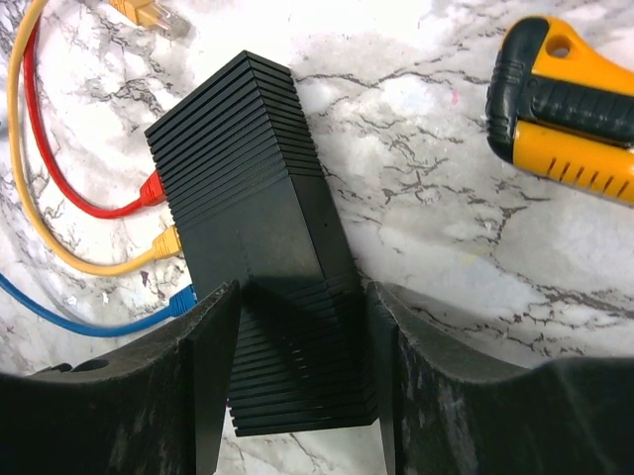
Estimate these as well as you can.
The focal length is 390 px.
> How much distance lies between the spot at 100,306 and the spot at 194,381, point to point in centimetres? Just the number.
20.4
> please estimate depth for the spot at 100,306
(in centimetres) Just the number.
25.3
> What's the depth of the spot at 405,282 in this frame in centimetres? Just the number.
14.6
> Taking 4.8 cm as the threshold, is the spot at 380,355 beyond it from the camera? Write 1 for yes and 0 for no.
1
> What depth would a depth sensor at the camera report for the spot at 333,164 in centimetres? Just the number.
15.7
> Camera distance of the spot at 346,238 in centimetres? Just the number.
15.1
